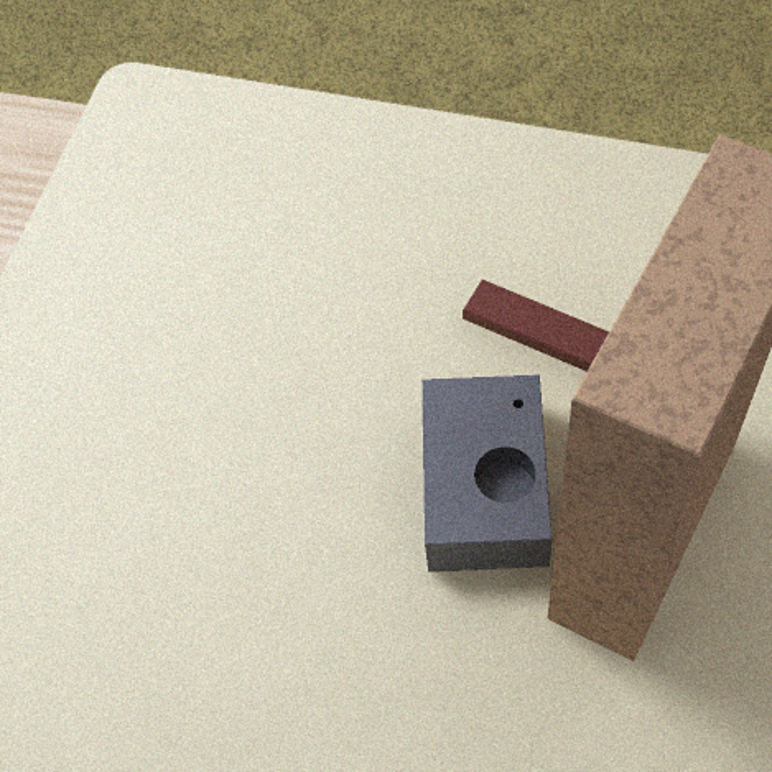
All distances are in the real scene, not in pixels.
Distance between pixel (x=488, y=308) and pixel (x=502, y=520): 13 cm
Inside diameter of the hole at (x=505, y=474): 3 cm
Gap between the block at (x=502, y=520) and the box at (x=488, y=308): 3 cm
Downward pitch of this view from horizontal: 60 deg
